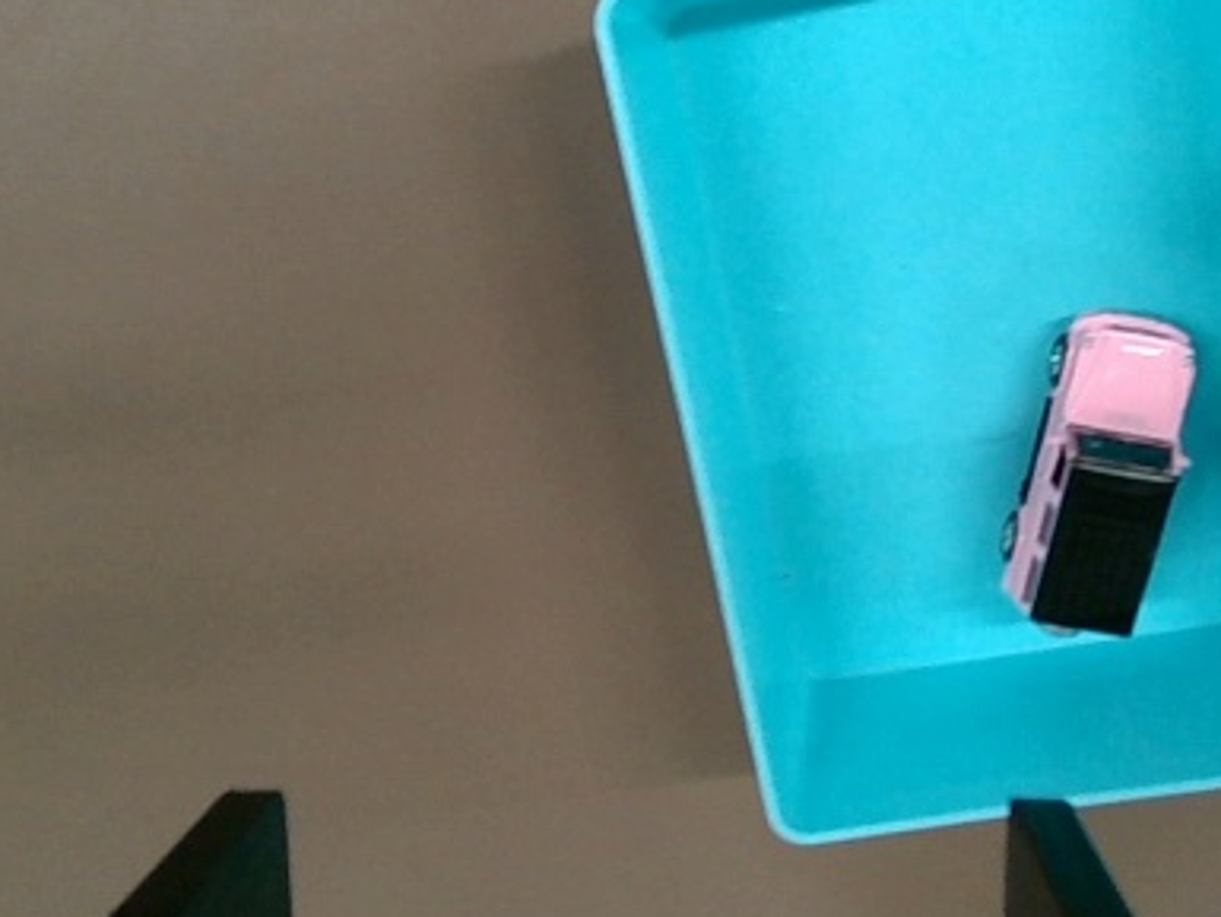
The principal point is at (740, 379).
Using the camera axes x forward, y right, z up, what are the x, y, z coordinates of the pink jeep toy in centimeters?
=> (47.4, 13.3, -6.0)
